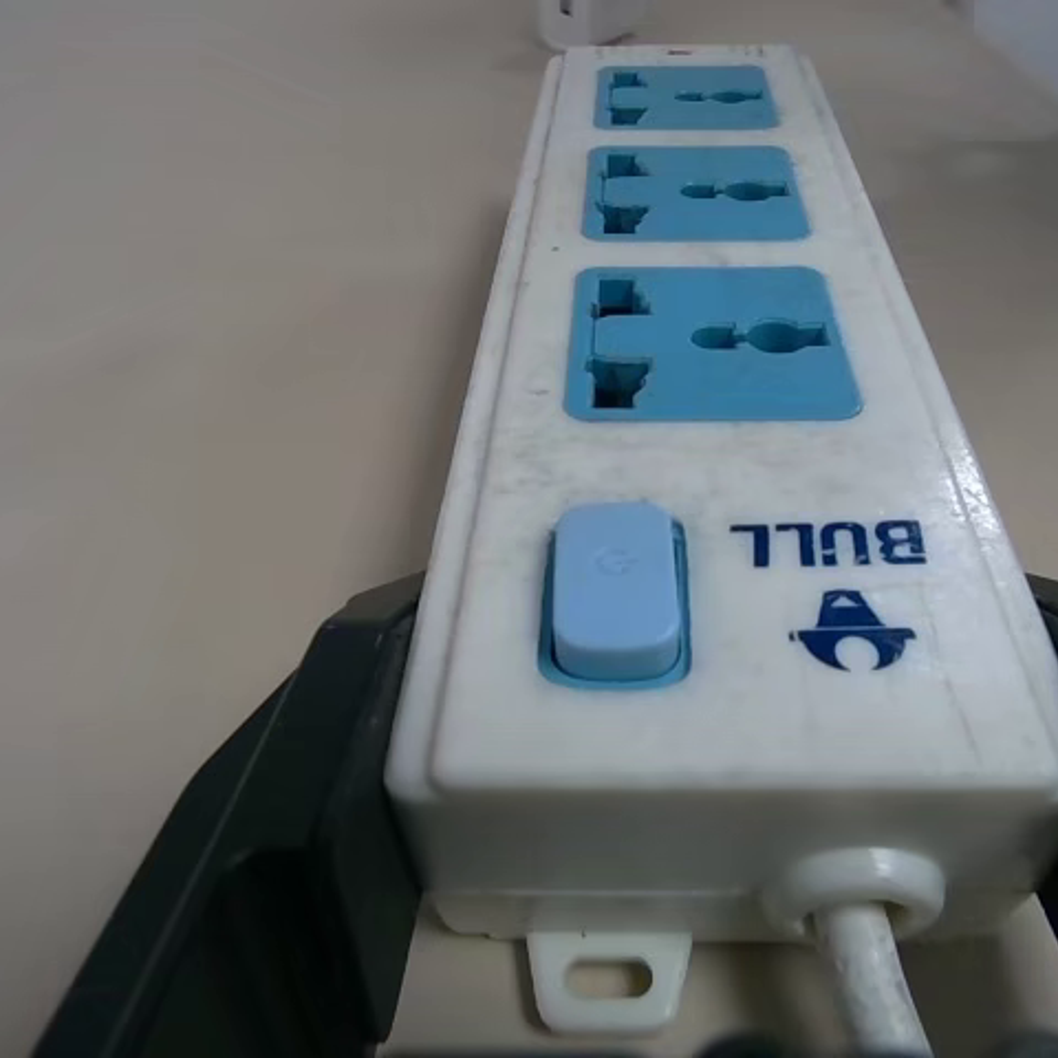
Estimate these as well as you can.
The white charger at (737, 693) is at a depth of 7.0 cm.
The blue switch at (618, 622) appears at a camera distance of 7.1 cm.
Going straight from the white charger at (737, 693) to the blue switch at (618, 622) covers 1.1 cm.
